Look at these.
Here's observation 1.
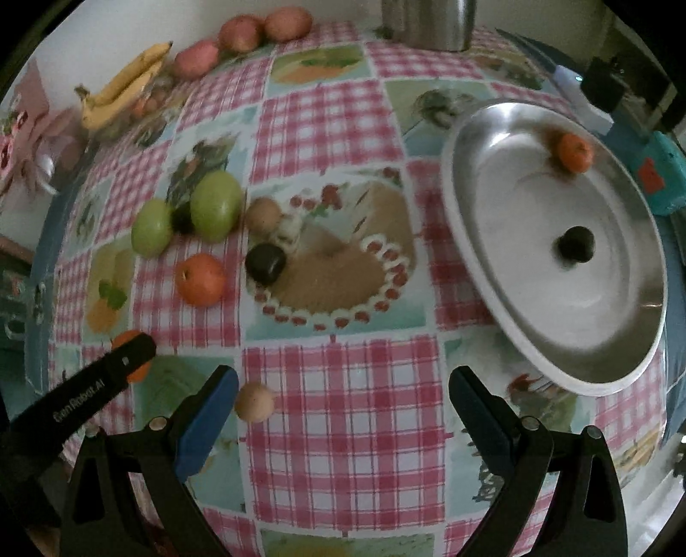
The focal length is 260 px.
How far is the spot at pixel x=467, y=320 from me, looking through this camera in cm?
15 cm.
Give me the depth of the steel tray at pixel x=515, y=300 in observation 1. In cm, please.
14 cm.
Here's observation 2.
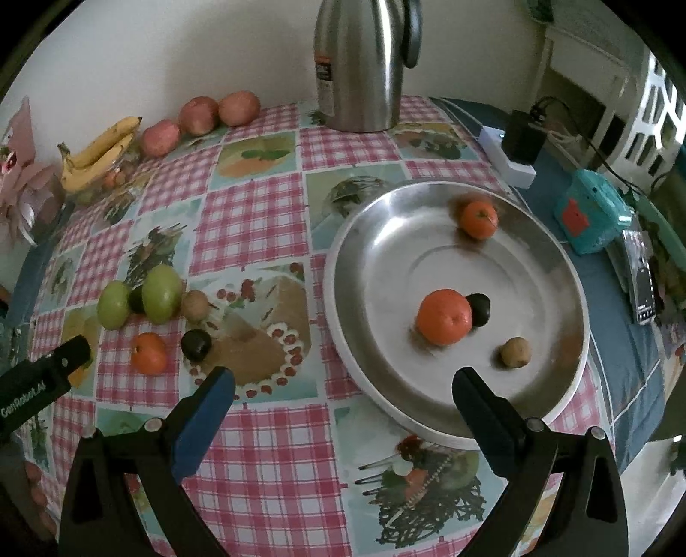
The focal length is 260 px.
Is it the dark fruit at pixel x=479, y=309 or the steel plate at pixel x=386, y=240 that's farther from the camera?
The steel plate.
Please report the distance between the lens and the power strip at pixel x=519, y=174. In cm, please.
26 cm.
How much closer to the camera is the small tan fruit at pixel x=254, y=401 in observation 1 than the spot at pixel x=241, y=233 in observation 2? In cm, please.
11 cm.
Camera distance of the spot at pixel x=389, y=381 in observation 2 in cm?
17 cm.
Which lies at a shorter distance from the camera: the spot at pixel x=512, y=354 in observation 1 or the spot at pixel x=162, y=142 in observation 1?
The spot at pixel x=512, y=354 in observation 1.
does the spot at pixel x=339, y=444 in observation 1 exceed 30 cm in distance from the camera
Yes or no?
No.
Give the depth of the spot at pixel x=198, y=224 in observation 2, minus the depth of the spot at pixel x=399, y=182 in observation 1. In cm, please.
9 cm.
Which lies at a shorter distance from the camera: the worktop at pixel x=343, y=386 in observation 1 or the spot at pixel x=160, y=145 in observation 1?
The worktop at pixel x=343, y=386 in observation 1.
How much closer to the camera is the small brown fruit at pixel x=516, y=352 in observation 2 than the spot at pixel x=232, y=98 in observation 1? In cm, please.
6 cm.
